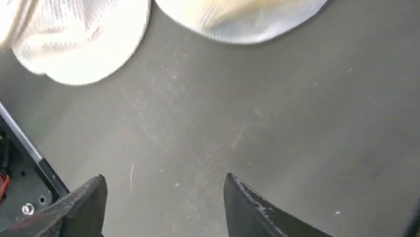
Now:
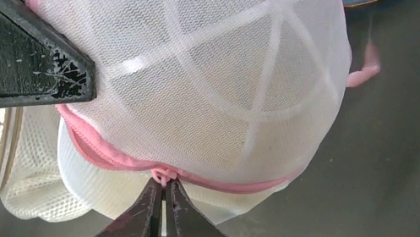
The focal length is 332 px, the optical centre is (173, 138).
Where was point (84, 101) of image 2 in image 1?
out of view
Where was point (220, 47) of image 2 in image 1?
out of view
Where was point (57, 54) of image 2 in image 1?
out of view
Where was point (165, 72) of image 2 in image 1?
out of view
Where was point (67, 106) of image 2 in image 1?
out of view
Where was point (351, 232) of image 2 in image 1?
[346, 141]
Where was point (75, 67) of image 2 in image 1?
out of view
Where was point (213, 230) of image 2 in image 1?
on the gripper
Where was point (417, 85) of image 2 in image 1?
out of view
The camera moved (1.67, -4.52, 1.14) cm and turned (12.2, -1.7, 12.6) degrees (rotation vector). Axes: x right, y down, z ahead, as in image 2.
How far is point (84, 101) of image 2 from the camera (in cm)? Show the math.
In image 1: out of view, so can't triangulate
Depth by eye ≈ 11.2 cm
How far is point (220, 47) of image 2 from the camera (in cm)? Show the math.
In image 1: out of view, so can't triangulate
Depth by eye ≈ 11.8 cm
